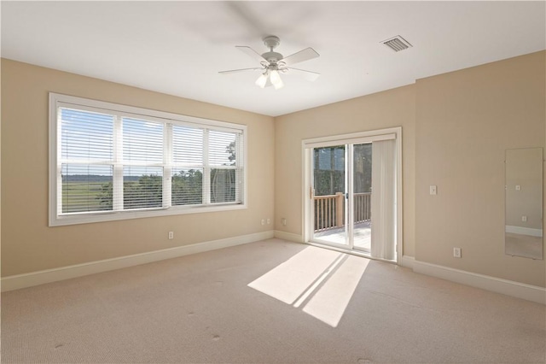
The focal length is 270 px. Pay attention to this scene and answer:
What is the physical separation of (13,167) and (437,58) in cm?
518

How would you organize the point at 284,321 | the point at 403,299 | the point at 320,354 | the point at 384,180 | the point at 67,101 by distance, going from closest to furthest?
1. the point at 320,354
2. the point at 284,321
3. the point at 403,299
4. the point at 67,101
5. the point at 384,180

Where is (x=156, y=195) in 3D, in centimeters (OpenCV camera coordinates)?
(-192, 22, 450)

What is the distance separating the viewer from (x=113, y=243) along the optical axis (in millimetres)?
3996

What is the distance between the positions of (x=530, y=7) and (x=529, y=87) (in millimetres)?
1167

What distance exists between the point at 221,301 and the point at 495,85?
159 inches

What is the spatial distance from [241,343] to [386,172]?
3.36 metres

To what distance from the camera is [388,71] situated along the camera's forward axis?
3566mm

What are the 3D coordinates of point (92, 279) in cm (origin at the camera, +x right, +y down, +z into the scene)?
(-237, 128, 358)

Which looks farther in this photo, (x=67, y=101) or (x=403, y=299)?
(x=67, y=101)

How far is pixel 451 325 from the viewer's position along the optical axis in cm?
246

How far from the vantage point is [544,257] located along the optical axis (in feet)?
9.59

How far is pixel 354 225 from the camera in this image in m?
4.96

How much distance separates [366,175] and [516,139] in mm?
2042

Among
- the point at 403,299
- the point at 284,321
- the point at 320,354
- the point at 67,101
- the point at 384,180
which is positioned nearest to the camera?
the point at 320,354

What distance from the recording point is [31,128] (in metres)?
3.38

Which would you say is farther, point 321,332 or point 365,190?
point 365,190

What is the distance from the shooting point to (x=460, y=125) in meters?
3.48

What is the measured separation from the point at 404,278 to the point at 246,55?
345 cm

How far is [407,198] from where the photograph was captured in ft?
13.6

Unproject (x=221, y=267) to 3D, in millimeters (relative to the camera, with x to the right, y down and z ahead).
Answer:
(-775, 1274, 4098)

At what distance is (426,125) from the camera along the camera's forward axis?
12.4 ft

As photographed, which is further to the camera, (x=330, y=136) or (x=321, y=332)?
(x=330, y=136)
